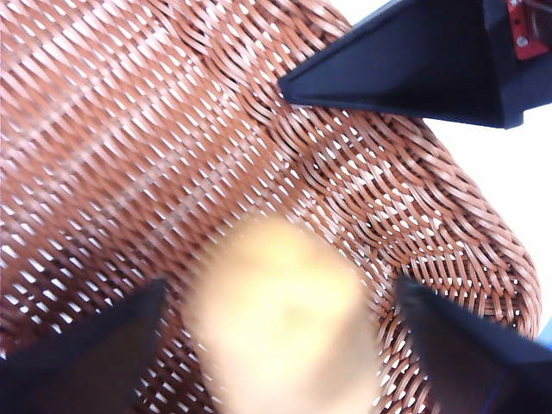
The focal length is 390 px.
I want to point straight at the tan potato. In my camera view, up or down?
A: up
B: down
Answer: B
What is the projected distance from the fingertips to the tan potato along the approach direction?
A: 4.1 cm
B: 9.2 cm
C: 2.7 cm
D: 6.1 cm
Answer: C
